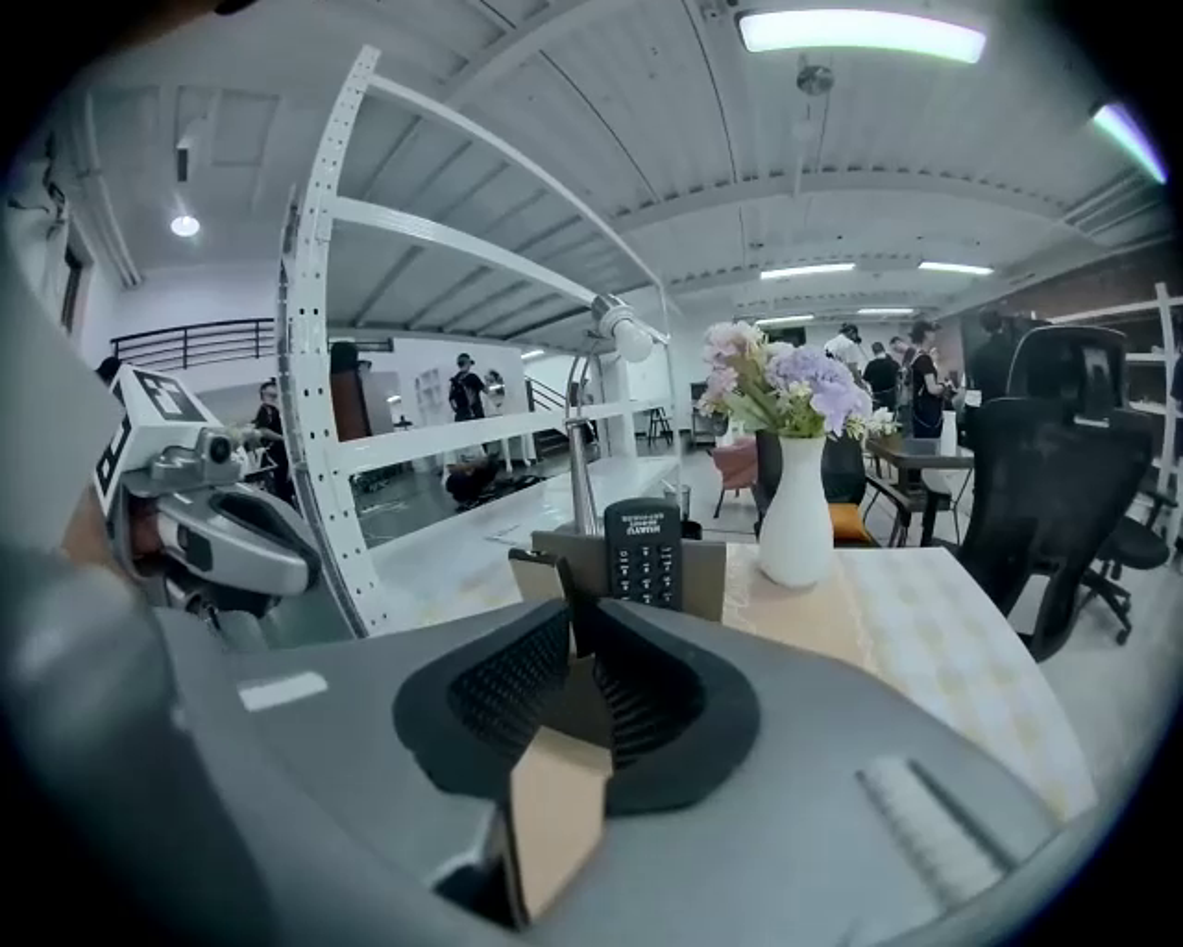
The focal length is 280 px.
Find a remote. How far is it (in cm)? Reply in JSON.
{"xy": [644, 553], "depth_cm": 17.3}
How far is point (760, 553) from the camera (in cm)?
35.1
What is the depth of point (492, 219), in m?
0.890
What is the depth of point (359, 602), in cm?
33.8
